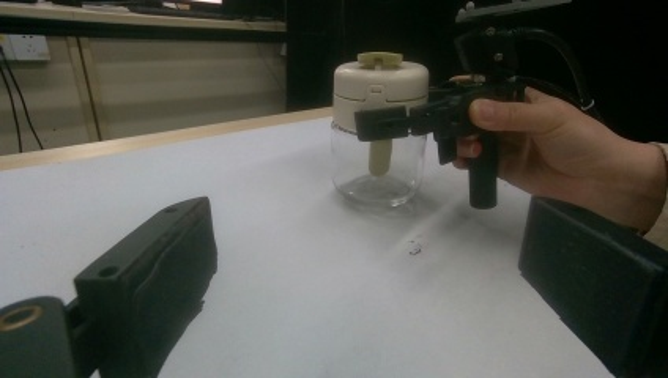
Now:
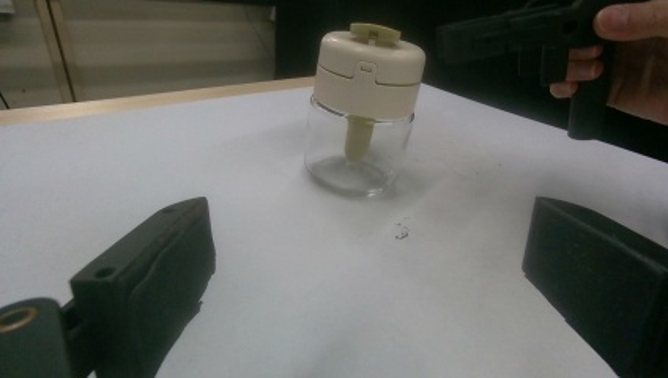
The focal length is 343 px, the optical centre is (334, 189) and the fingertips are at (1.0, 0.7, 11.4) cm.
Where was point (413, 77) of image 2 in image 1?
[419, 92]
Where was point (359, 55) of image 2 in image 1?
[368, 80]
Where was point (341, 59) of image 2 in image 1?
[353, 85]
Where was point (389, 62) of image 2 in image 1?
[396, 81]
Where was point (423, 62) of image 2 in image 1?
[426, 76]
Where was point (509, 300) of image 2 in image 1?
[516, 307]
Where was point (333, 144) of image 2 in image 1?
[357, 163]
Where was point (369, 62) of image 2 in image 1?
[378, 84]
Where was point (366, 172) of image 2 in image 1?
[390, 185]
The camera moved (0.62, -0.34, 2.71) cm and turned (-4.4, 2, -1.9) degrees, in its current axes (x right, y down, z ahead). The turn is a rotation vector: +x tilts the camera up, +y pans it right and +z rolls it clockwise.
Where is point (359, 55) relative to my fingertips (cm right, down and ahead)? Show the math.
Match in image 1: (368, 80)
Lens distortion: small
Without the rotation = (368, 80) rotated by (4.4, -2, 1.9) degrees = (361, 52)
Parallax in y = 52 - 55 = -3 px, too small to triangulate
Depth ≈ 22.5 cm
Right of the camera = (x - centre x) * depth / focal length = (359 - 334) * 22.5 / 343 = 1.6 cm
Down from the camera = (y - centre y) * depth / focal length = (55 - 189) * 22.5 / 343 = -8.8 cm
From the fingertips = (right, down, depth) - fingertips = (1.6, -8.8, 22.5) - (1.0, 0.7, 11.4) = (0.6, -9.5, 11.1) cm
If I closed now, would that point be between the fingertips? no
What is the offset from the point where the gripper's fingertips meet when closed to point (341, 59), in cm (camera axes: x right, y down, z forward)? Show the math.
Match in image 1: (353, 85)
Lens distortion: small
Without the rotation = (353, 85) rotated by (4.4, -2, 1.9) degrees = (345, 56)
Parallax in x = 345 - 341 = 4 px, too small to triangulate
Depth ≈ 23.0 cm
Right of the camera = (x - centre x) * depth / focal length = (341 - 334) * 23.0 / 343 = 0.5 cm
Down from the camera = (y - centre y) * depth / focal length = (59 - 189) * 23.0 / 343 = -8.7 cm
From the fingertips = (right, down, depth) - fingertips = (0.5, -8.7, 23.0) - (1.0, 0.7, 11.4) = (-0.5, -9.4, 11.6) cm
If I closed now, would that point be between the fingertips? no
